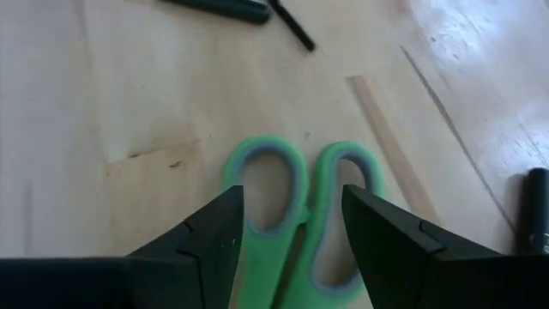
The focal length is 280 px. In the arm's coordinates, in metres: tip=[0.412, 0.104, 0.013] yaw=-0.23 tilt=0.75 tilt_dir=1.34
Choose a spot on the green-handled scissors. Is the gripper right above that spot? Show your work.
Green-handled scissors: at (292, 206)
Where the gripper would land: (296, 208)
Offset right in the picture: about -0.001 m
Offset up in the picture: about 0.002 m
Picture right, in the arm's axes = (cos(yaw), sin(yaw)) = (cos(-0.23), sin(-0.23)) = (0.974, -0.228)
Picture up, in the arm's axes = (-sin(yaw), cos(yaw)) = (0.228, 0.974)
Move = offset right * picture right + offset up * picture up = -0.001 * (0.974, -0.228) + 0.002 * (0.228, 0.974) = (-0.001, 0.002) m
New position = tip + move = (0.412, 0.104) + (-0.001, 0.002) = (0.411, 0.106) m
Distance to move = sqrt((-0.001)^2 + 0.002^2) = 0.002 m
Lined up (within 0.02 m)? 0.002 < 0.02, so yes
